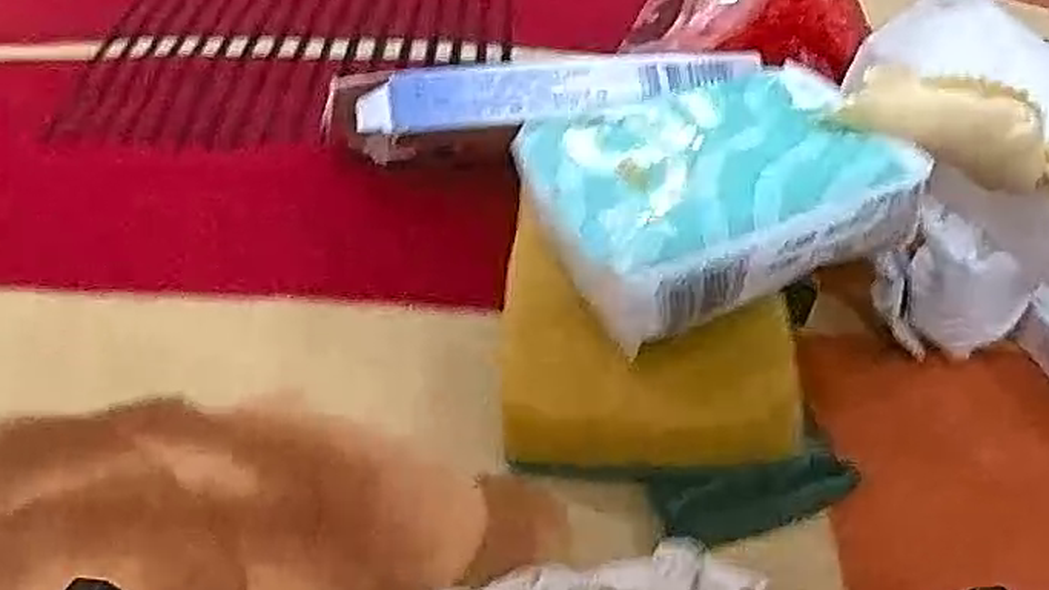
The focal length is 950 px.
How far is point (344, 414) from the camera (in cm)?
22.2
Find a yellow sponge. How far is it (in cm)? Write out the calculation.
Location: (708, 397)
Edge pixels: (501, 341), (791, 341)
Span in pixels = 791 − 501 = 290 px
Actual span ≈ 6.2 cm
Depth = focal length × actual span ÷ span in pixels = 950 × 6.2 ÷ 290 = 20.3 cm
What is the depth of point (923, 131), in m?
0.190
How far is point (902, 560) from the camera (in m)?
0.209
